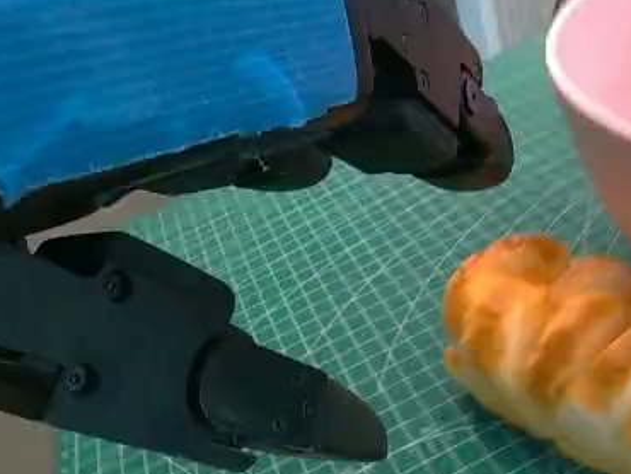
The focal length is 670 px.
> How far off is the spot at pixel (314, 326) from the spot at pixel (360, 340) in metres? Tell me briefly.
Roughly 0.025 metres in a straight line.
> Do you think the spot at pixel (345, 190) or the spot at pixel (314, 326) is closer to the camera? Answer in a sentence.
I'd say the spot at pixel (314, 326).
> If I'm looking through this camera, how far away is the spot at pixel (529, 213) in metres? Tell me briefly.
Depth: 0.299 metres.
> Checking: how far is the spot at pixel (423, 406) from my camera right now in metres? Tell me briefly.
About 0.227 metres.
